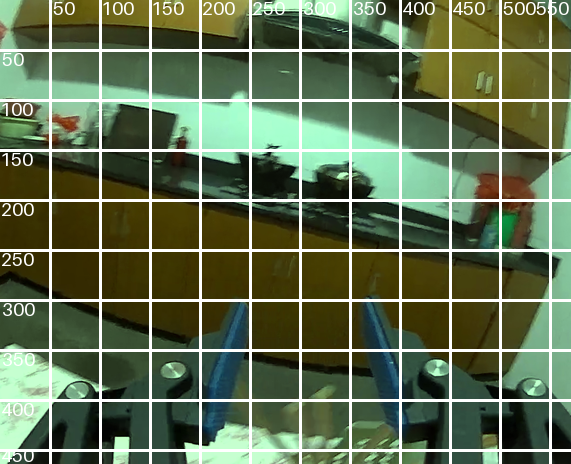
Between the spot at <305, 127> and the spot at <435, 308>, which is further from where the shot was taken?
The spot at <305, 127>
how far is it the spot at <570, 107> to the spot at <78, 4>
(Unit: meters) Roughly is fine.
~3.1 meters
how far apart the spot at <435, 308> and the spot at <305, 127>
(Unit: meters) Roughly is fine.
~1.2 meters
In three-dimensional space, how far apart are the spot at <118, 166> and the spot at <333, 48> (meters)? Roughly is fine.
~1.2 meters
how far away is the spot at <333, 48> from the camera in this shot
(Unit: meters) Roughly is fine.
~1.5 meters
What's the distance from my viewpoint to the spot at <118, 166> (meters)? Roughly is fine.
~1.5 meters
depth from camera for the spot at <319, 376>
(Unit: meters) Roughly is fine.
~1.6 meters
